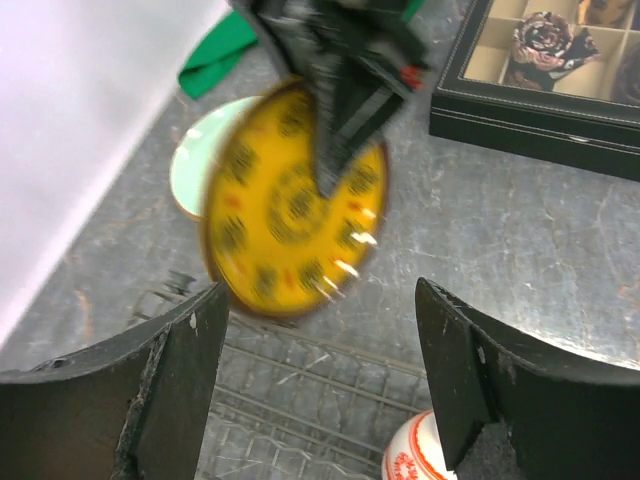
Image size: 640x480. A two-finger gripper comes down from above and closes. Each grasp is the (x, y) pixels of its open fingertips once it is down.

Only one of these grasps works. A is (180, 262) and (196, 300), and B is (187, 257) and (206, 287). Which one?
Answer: A

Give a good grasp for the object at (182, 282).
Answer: [[175, 272], [192, 297]]

